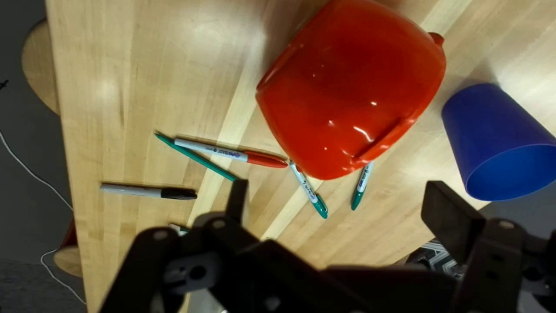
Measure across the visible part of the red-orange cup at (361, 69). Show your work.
True span ≈ 12.3 cm
Opposite edges: (291, 158), (404, 17)
Span in pixels = √((404 - 291)² + (158 - 17)²) = 181 px
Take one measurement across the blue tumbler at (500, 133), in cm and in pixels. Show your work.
True span ≈ 11.6 cm
Opposite edges: (483, 83), (521, 196)
Span in pixels = √((521 - 483)² + (196 - 83)²) = 119 px
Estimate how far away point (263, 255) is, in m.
0.090
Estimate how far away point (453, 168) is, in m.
0.427
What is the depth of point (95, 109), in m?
0.357
